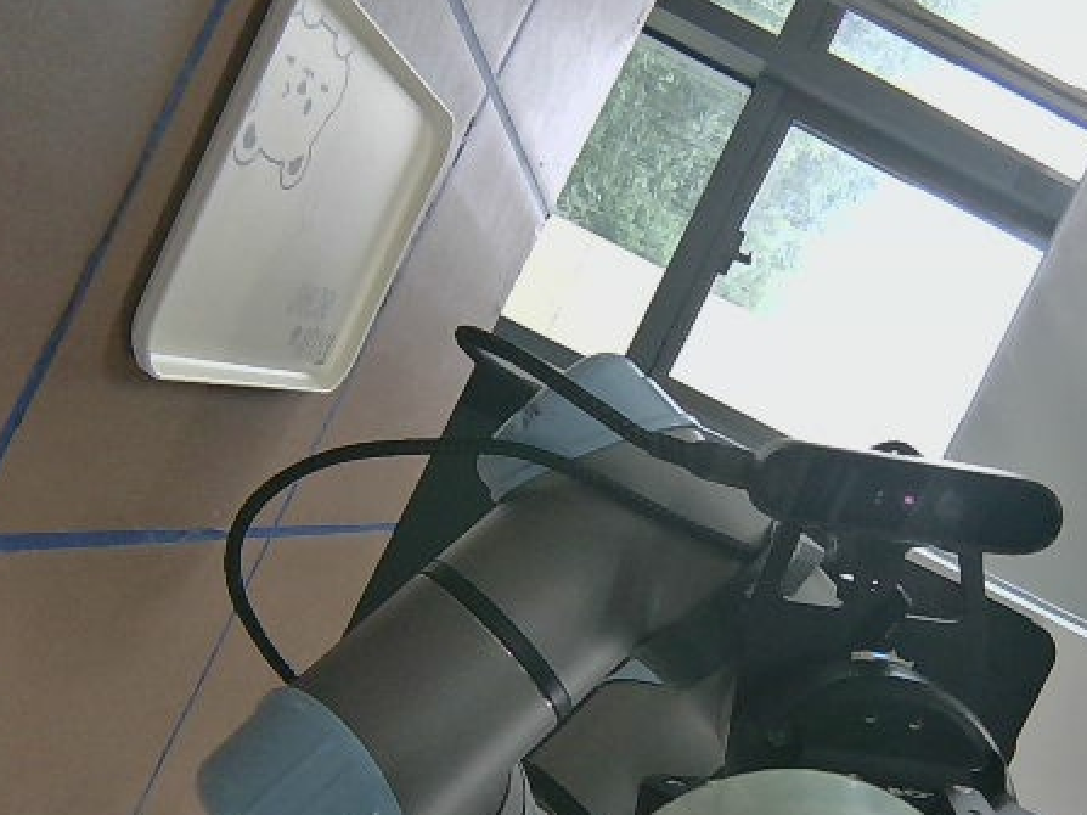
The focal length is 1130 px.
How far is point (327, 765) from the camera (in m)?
0.39
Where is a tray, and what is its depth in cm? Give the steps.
Position in the image: (329, 149)
Edge pixels: (224, 383), (381, 35)
Size in the image = √((381 − 224)² + (383 − 35)²) = 382 px
Physical size ≈ 22.1 cm
Depth = focal length × physical size / size in the image = 1130 × 22.1 / 382 = 65.4 cm
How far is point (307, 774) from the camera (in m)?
0.39
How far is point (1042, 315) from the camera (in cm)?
243.8
